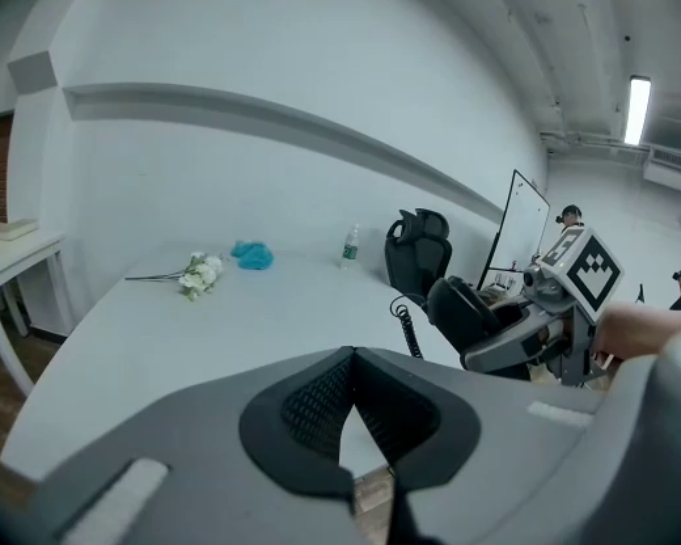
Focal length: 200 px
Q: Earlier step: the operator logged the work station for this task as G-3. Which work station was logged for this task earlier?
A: Station G-3
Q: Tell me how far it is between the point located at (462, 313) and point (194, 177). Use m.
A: 1.174
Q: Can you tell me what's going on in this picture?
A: A gripper camera looks over a white table holding white flowers, a crumpled blue item and a clear bottle, with another device bearing a black-and-white square marker off to the right.
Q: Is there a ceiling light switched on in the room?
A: Yes, a bright long light is glowing on the ceiling at the upper right.
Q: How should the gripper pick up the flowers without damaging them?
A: Grip them gently by the stems and avoid squeezing the petals.
